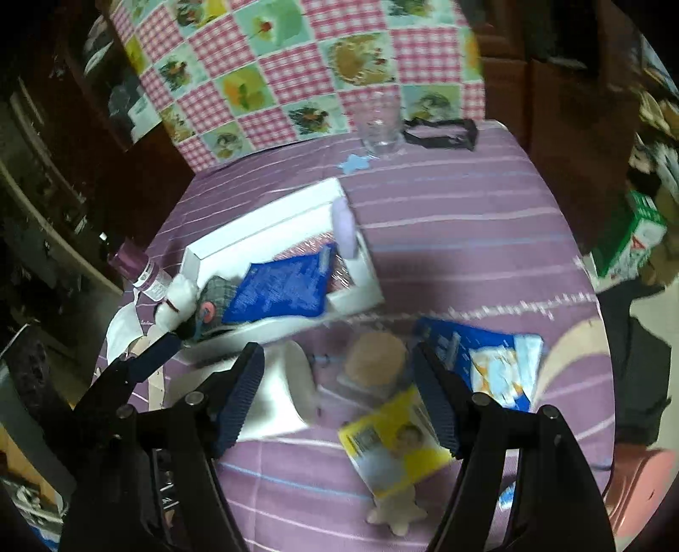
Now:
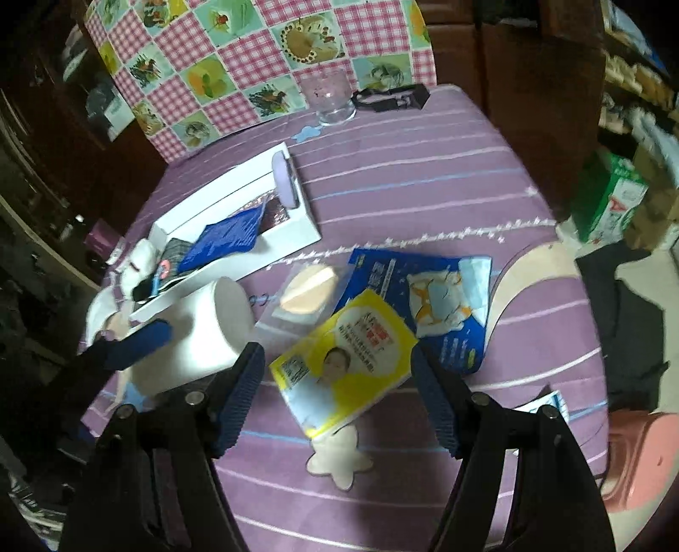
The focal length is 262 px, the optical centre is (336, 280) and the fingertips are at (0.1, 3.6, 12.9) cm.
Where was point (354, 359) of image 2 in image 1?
[426, 436]
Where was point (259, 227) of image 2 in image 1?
[324, 289]
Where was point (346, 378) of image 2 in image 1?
[417, 452]
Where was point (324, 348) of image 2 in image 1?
[396, 424]
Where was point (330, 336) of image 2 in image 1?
[403, 414]
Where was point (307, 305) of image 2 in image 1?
[377, 378]
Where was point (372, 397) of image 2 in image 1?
[437, 466]
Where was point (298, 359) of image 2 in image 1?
[369, 431]
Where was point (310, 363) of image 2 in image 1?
[382, 436]
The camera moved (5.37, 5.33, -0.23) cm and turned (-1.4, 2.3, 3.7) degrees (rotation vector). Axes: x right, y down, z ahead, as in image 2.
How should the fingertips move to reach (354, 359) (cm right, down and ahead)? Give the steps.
Match in image 1: (426, 436)
Lens distortion: too large to triangulate
Estimated depth ~ 16.5 cm
Right of the camera ~ 1.2 cm
Down from the camera ~ 5.2 cm
Offset = (right, down, depth) - fingertips = (1.2, 5.2, 16.5) - (0.1, 3.6, 12.9) = (1.1, 1.6, 3.6) cm
If I closed now, would that point be between the fingertips? no
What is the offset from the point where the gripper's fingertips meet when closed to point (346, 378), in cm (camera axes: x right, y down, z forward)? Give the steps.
Match in image 1: (417, 452)
Lens distortion: too large to triangulate
Estimated depth ~ 16.1 cm
Right of the camera ~ 0.7 cm
Down from the camera ~ 6.4 cm
Offset = (right, down, depth) - fingertips = (0.7, 6.4, 16.1) - (0.1, 3.6, 12.9) = (0.6, 2.8, 3.2) cm
If I closed now, would that point be between the fingertips? no
